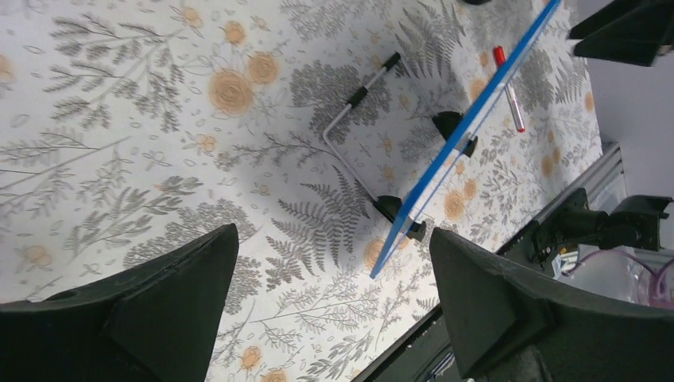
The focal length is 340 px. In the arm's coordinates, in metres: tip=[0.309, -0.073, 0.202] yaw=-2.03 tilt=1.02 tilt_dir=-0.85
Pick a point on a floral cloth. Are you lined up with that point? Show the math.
Floral cloth: at (172, 99)
Going straight down, the gripper lands at: (227, 220)
Error right in the picture ≈ -0.049 m
Error up in the picture ≈ 0.103 m
Picture right, in the arm's axes = (cos(yaw), sin(yaw)) = (cos(-2.03), sin(-2.03)) = (-0.443, -0.896)
Picture up, in the arm's axes = (-sin(yaw), cos(yaw)) = (0.896, -0.443)
Move = error right * picture right + error up * picture up = -0.049 * (-0.443, -0.896) + 0.103 * (0.896, -0.443) = (0.114, -0.002) m
New position = tip + move = (0.309, -0.073) + (0.114, -0.002) = (0.423, -0.075) m
Length of the move = sqrt(0.114^2 + (-0.002)^2) = 0.114 m
Lined up (within 0.02 m)? 0.114 >= 0.02, so no
